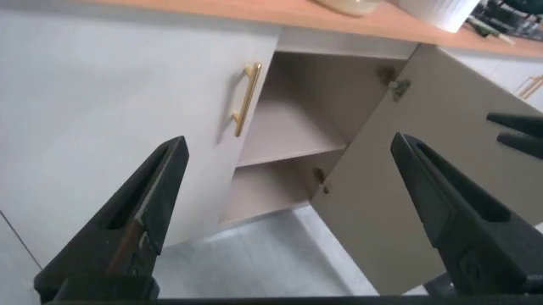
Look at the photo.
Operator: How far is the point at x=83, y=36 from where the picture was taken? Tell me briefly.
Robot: The point at x=83, y=36 sits about 28.6 cm away.
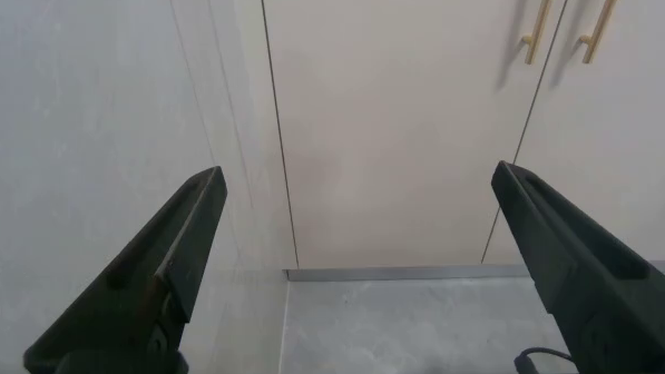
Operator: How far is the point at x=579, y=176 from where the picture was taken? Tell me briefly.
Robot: The point at x=579, y=176 sits about 66.8 cm away.
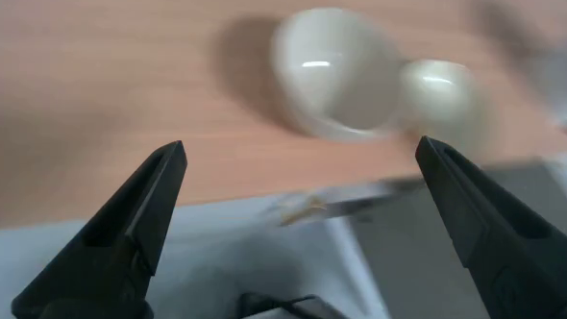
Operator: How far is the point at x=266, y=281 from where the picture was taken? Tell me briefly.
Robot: The point at x=266, y=281 sits about 102.5 cm away.
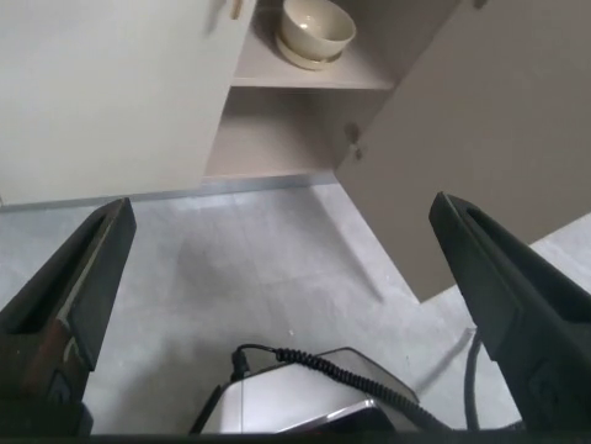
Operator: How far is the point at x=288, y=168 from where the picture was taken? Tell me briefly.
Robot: The point at x=288, y=168 sits about 102.8 cm away.
